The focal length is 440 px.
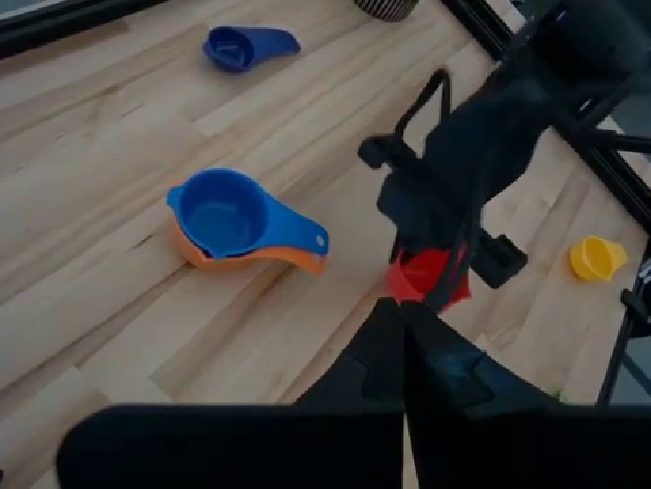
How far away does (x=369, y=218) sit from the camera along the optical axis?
0.512m

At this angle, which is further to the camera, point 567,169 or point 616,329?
point 567,169

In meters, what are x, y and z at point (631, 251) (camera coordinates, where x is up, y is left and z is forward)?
(-0.013, -0.524, 0.704)

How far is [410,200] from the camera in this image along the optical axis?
1.083 feet

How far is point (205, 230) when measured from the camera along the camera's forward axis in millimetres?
393

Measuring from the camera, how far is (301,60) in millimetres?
556

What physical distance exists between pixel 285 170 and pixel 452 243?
0.225 metres

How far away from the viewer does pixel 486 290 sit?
542 millimetres

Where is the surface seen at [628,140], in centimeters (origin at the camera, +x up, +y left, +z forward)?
(17.2, -50.1, 68.1)

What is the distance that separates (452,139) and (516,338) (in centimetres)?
35.5

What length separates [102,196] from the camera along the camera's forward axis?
0.406 m

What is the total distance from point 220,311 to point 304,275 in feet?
0.301

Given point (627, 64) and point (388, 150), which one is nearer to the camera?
point (627, 64)

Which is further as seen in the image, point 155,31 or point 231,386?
point 155,31

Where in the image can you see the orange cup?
[265, 258]

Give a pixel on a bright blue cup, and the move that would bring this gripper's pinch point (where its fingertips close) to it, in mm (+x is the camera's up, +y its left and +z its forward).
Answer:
(221,216), offset (45, 111, 294)

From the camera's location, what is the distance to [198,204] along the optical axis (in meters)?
0.390

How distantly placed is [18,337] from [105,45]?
0.292 meters

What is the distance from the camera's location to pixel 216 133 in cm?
47.3
